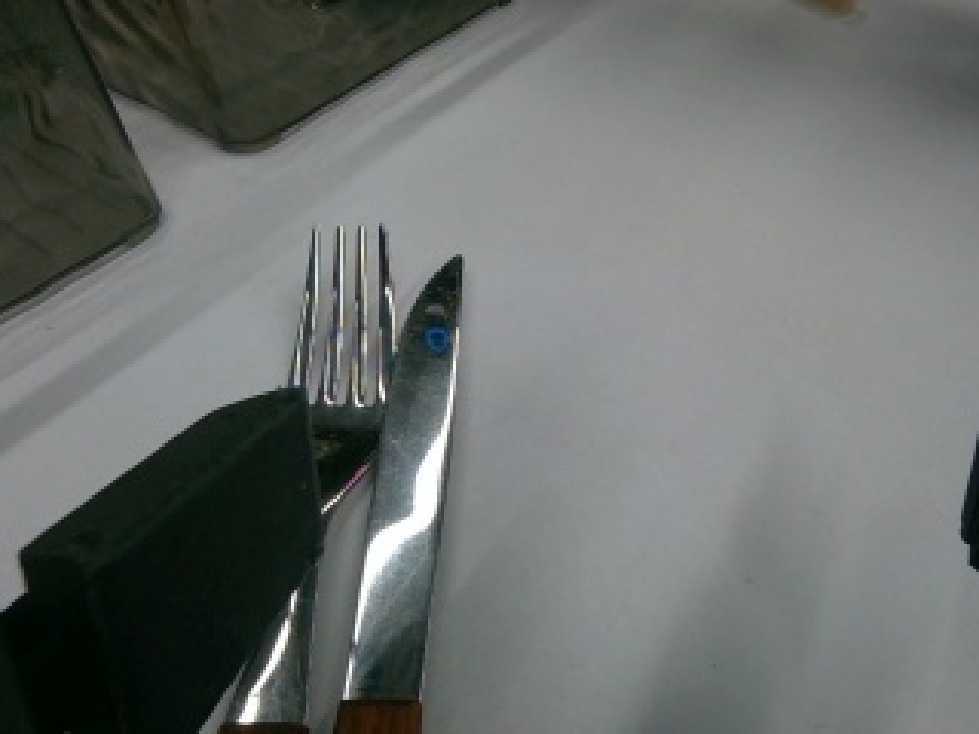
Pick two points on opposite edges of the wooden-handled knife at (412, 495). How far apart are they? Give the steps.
Actual size ≈ 1.3 cm
Edge pixels: (374, 491), (441, 498)
Size in pixels = √((441 - 374)² + (498 - 491)²) = 67 px
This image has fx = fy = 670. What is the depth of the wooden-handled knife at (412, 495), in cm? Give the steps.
Distance = focal length × actual size / size in pixels = 670 × 1.3 / 67 = 13.0 cm
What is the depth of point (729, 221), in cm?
20.4
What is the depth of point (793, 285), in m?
0.190
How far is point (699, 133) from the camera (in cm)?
23.3
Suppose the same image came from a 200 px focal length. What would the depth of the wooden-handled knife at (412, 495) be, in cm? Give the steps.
Distance = focal length × actual size / size in pixels = 200 × 1.3 / 67 = 3.9 cm
